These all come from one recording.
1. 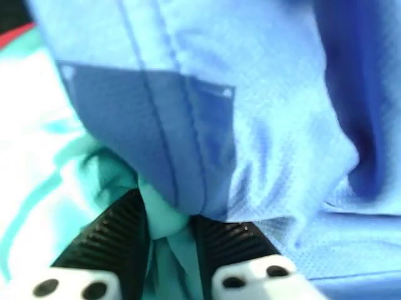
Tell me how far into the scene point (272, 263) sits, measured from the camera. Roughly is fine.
79 millimeters
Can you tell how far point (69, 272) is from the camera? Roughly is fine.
76 millimeters
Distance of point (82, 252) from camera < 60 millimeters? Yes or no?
no
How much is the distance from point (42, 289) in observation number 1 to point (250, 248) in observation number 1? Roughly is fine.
58 millimeters
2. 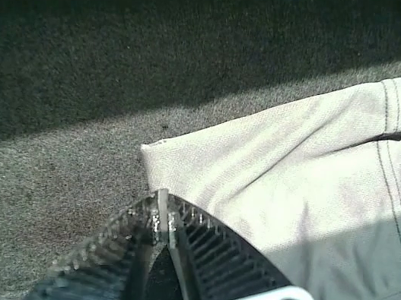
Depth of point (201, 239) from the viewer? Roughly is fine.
105 millimeters
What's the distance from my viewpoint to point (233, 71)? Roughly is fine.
248 millimeters
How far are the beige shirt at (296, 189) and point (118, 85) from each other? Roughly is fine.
144 millimeters
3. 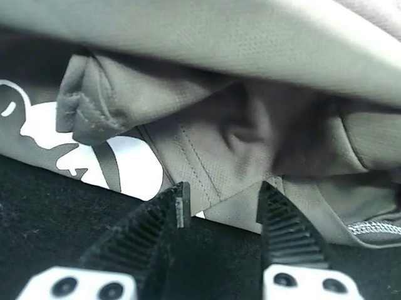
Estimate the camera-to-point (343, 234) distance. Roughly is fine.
159 millimeters
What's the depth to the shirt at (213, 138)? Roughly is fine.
150 millimeters
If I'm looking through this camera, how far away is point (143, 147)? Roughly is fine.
148 millimeters
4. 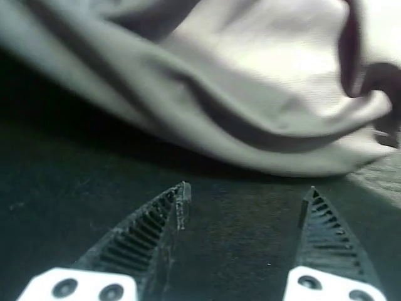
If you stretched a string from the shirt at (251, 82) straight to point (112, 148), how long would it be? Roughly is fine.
117 millimeters
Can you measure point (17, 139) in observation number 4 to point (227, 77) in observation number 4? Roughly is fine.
161 millimeters
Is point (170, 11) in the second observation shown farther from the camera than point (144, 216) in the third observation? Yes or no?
yes
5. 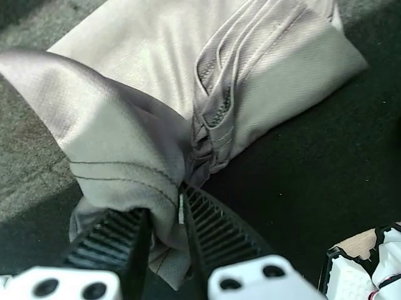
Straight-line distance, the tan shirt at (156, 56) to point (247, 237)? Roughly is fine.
149 millimeters
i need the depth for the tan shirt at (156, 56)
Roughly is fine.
207 millimeters
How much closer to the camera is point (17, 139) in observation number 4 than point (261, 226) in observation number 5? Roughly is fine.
37 millimeters
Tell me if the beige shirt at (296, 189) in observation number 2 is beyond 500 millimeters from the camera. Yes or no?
no
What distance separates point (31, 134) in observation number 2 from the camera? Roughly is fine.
224 millimeters
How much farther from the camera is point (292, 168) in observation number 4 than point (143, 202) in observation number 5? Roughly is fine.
93 millimeters
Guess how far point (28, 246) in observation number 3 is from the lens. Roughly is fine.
167 millimeters
